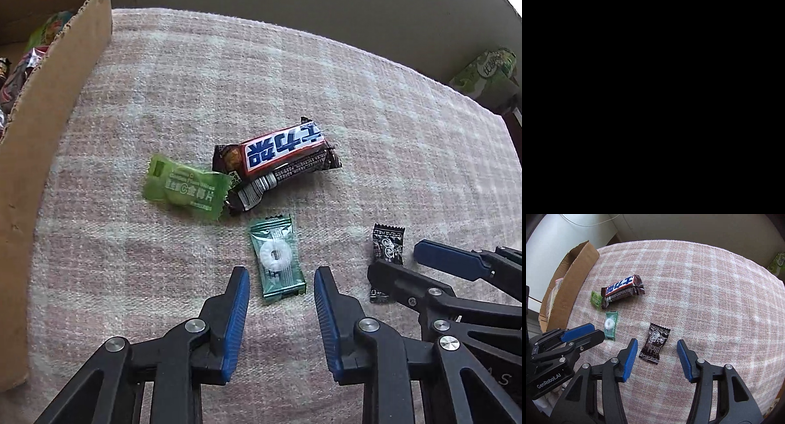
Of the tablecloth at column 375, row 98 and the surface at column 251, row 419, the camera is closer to the surface at column 251, row 419.
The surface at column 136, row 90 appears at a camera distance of 0.156 m.
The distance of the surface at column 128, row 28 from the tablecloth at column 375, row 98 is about 0.229 m.
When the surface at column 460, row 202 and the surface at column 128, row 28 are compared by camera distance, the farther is the surface at column 460, row 202.
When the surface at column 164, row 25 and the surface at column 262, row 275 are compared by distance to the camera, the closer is the surface at column 262, row 275.
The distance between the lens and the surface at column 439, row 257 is 0.158 m.
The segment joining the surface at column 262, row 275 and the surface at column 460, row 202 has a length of 0.211 m.
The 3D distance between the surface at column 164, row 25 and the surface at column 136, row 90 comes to 0.077 m.
